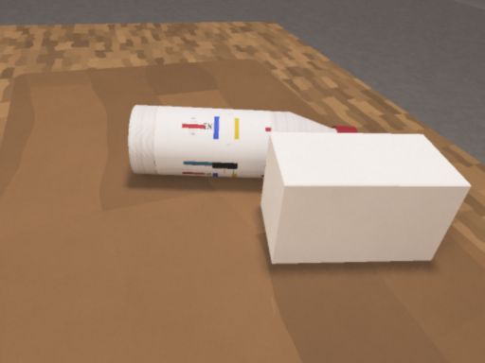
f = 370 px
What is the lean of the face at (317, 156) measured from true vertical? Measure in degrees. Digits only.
90
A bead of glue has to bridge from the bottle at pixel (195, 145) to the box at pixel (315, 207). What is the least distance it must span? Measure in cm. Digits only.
1.3
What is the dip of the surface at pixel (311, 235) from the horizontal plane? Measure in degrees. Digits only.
90
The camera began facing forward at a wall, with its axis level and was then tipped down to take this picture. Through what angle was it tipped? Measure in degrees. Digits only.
36
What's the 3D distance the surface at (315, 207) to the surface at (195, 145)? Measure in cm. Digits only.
8.8
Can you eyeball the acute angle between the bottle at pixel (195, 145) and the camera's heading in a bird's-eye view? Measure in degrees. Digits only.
86
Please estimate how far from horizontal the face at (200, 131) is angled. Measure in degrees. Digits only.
43
